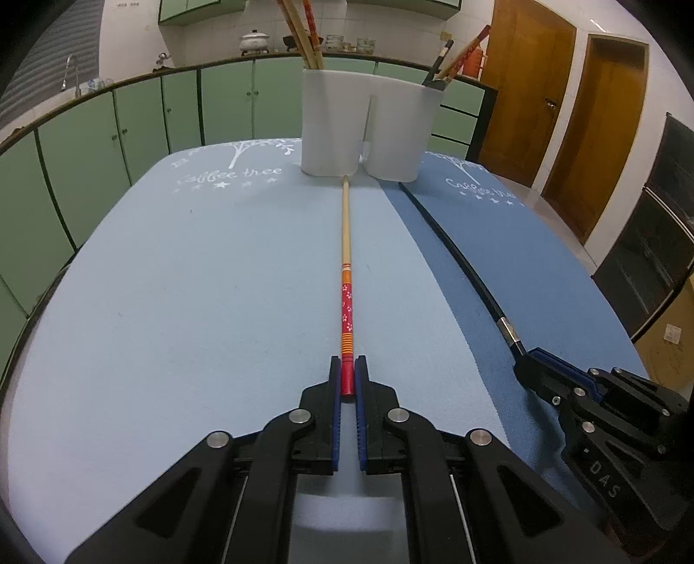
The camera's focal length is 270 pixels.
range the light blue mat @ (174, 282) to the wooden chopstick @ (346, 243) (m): 0.125
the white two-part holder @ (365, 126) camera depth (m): 0.240
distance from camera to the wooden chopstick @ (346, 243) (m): 0.189
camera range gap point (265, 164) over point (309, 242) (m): 0.096
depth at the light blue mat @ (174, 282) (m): 0.151
